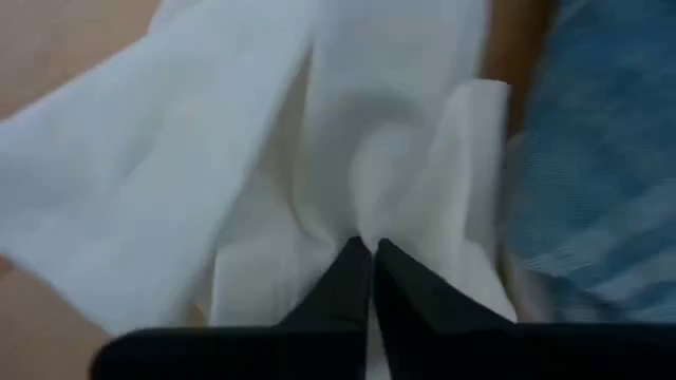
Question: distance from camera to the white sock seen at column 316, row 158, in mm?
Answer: approx. 118 mm

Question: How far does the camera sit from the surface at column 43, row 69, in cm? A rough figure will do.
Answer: approx. 12 cm

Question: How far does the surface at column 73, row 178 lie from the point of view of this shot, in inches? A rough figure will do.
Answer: approx. 4 in

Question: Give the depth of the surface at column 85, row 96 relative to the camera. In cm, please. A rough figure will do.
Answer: approx. 12 cm

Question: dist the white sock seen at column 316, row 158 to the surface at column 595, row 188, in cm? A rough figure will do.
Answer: approx. 8 cm

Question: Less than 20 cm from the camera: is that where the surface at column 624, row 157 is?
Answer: yes

